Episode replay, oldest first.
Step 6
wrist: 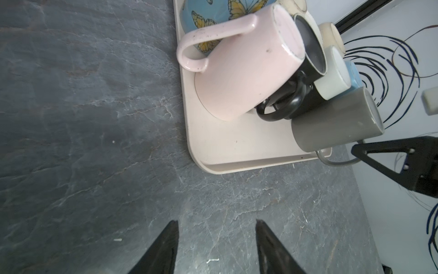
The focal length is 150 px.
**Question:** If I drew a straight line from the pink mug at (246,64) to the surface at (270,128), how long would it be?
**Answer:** Approximately 0.150 m.

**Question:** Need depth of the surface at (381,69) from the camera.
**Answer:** Approximately 0.468 m.

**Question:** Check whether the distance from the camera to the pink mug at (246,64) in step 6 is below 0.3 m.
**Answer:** Yes.

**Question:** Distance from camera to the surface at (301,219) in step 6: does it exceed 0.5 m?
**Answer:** No.

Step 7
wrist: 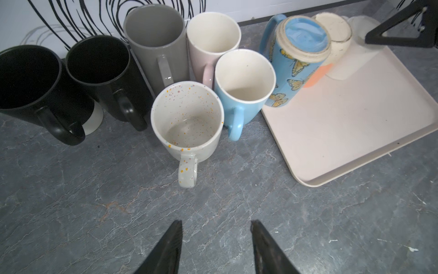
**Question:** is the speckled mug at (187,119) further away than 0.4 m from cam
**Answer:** No.

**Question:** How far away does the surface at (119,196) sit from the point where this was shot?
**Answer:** Approximately 0.239 m.

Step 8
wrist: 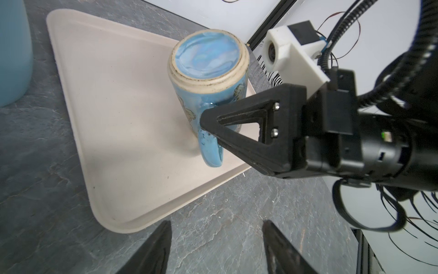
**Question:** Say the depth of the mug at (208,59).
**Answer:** Approximately 0.145 m.

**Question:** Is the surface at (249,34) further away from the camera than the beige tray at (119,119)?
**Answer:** Yes.

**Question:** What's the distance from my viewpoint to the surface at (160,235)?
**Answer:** Approximately 0.078 m.

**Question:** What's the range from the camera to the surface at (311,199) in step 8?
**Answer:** Approximately 0.390 m.

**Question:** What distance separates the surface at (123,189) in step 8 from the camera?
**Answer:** Approximately 0.160 m.

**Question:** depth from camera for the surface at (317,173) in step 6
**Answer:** Approximately 0.329 m.

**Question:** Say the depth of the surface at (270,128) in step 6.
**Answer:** Approximately 0.264 m.

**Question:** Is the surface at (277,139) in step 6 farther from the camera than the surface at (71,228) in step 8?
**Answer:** Yes.

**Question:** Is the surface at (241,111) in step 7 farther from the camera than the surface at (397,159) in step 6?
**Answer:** No.

